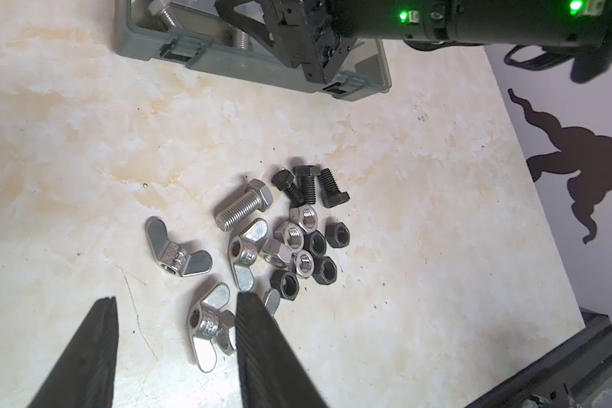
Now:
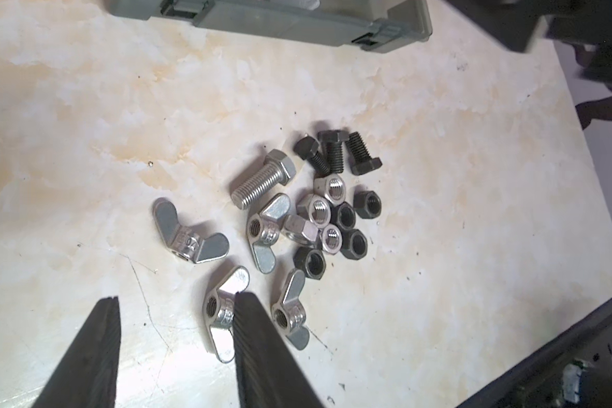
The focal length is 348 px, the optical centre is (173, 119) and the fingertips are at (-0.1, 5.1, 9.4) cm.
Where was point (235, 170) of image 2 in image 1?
[219, 196]
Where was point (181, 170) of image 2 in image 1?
[172, 193]
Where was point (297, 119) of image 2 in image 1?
[276, 154]
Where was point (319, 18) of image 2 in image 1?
[295, 68]
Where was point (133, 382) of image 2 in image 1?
[121, 386]
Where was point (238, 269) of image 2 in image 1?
[219, 285]
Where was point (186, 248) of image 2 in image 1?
[174, 261]
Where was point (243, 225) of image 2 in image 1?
[225, 246]
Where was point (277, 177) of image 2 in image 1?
[257, 203]
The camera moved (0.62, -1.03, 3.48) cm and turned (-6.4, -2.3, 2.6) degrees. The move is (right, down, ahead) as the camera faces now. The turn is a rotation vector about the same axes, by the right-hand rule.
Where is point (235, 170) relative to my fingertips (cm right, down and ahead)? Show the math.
Match in image 1: (219, 196)
Lens distortion: small, but non-square pixels can throw off triangulation
Estimated depth ≈ 26.6 cm
Right of the camera ≈ 4.7 cm
Down from the camera ≈ 3.6 cm
From the fingertips = (right, down, depth) - fingertips = (4.7, 3.6, 26.6) - (-0.1, 5.1, 9.4) = (4.8, -1.5, 17.2) cm
Between the fingers? no
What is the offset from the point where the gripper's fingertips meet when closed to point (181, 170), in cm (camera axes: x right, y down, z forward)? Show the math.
Match in image 1: (172, 193)
Lens distortion: small, but non-square pixels can throw off triangulation
Estimated depth ≈ 24.9 cm
Right of the camera ≈ 0.6 cm
Down from the camera ≈ 3.4 cm
From the fingertips = (right, down, depth) - fingertips = (0.6, 3.4, 24.9) - (-0.1, 5.1, 9.4) = (0.7, -1.7, 15.5) cm
Between the fingers? no
